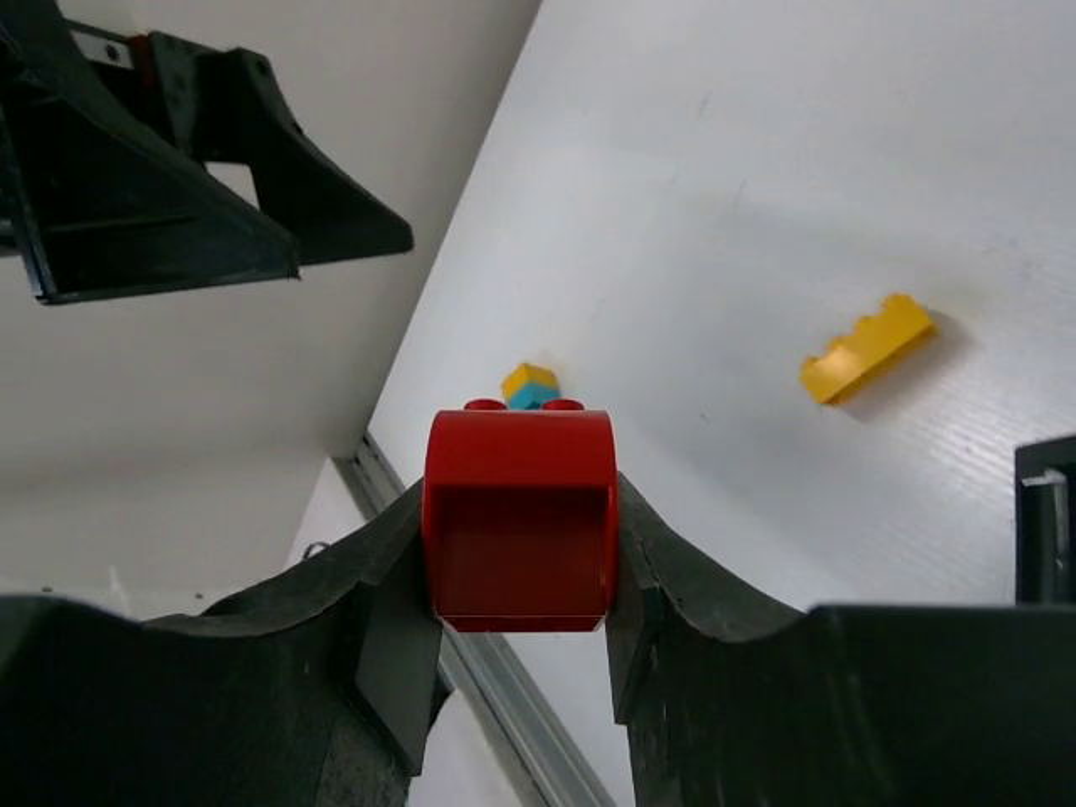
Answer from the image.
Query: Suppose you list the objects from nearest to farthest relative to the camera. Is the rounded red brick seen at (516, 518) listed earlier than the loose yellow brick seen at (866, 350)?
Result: yes
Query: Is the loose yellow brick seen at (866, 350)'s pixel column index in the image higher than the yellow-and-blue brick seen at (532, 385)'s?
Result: yes
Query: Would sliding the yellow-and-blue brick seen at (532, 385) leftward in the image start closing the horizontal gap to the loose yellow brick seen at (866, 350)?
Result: no
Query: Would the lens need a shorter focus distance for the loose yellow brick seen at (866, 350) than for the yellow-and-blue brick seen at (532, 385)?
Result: yes
